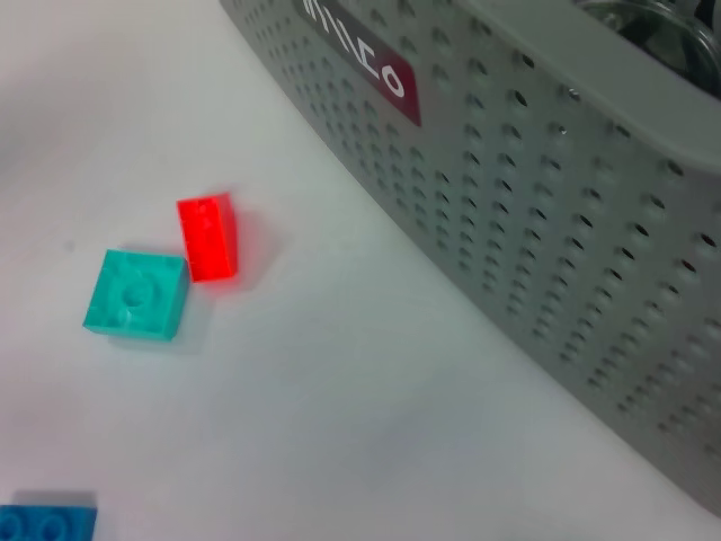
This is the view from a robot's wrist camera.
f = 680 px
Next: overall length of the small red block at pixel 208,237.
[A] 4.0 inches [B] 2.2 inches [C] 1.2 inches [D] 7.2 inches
C
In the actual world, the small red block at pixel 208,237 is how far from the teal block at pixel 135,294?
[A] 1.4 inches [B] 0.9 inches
A
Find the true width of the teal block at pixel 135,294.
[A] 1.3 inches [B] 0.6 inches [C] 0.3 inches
A
